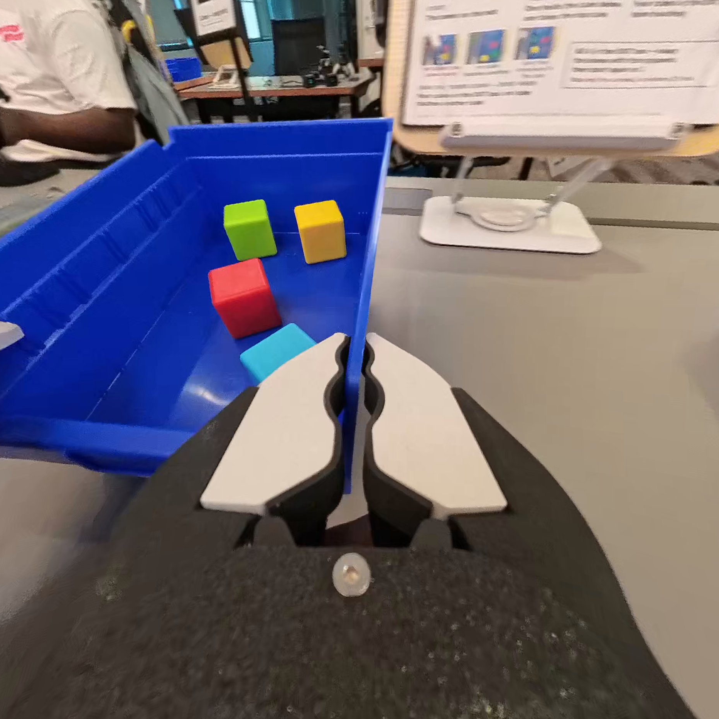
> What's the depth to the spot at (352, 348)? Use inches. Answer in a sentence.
It's roughly 4.7 in from the lens.
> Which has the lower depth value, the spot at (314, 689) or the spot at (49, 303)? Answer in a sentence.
The spot at (314, 689) sits closer.
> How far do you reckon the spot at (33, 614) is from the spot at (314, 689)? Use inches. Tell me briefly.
About 8.9 in, straight-line.
